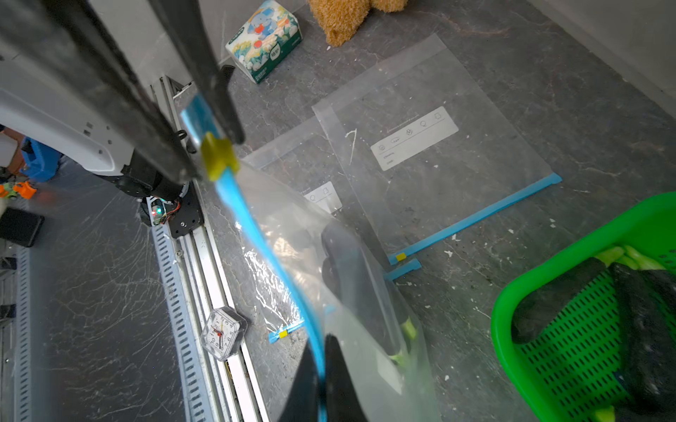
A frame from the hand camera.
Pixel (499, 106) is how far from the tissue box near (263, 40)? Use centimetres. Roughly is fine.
I'd say 45 cm.
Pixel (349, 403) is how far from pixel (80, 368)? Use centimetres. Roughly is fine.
I'd say 67 cm.
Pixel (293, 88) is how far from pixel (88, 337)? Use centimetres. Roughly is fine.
I'd say 63 cm.
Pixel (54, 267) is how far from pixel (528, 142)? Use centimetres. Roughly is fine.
I'd say 97 cm.
